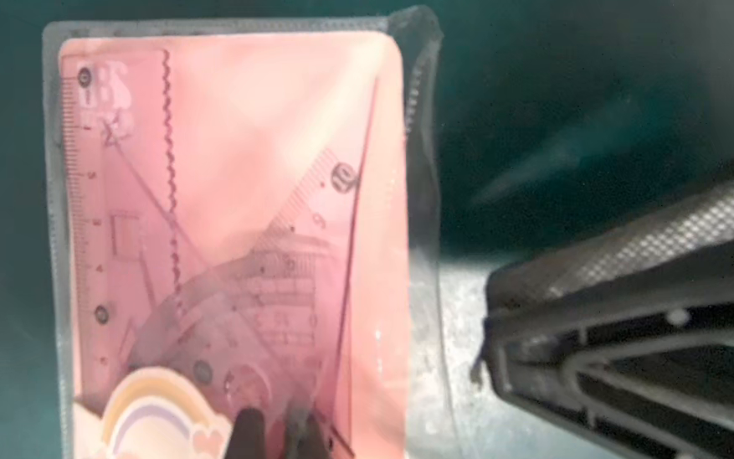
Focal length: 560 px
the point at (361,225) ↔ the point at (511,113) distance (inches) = 2.3
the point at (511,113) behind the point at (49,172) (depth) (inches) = 0.9
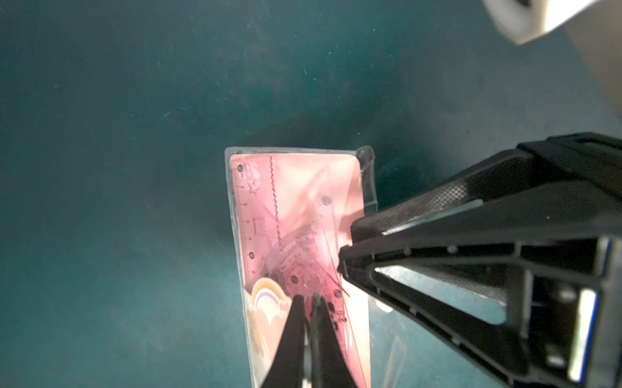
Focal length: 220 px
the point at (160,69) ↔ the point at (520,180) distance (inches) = 7.2
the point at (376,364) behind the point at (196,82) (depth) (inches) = 1.0
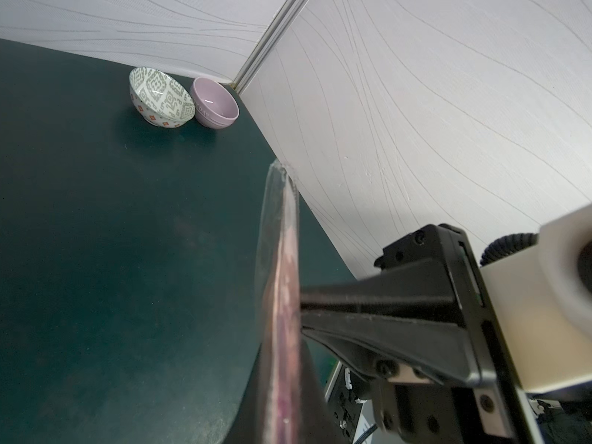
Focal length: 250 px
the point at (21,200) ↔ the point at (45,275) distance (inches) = 3.6
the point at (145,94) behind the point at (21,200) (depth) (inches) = 6.0
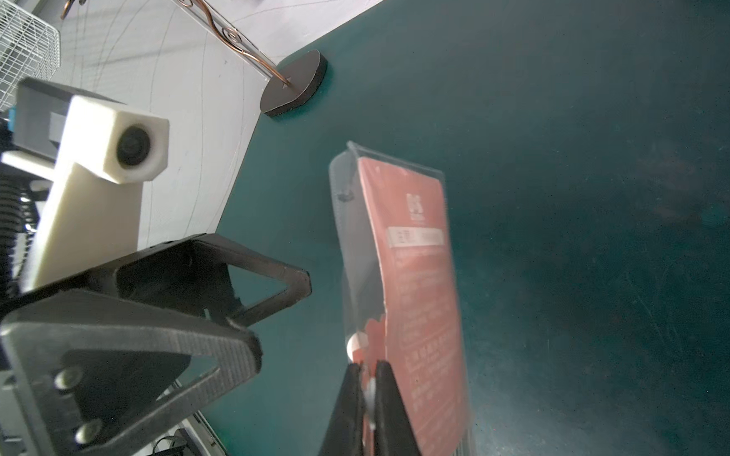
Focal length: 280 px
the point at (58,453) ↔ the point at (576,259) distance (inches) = 11.4
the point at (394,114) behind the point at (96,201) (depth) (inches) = 10.7
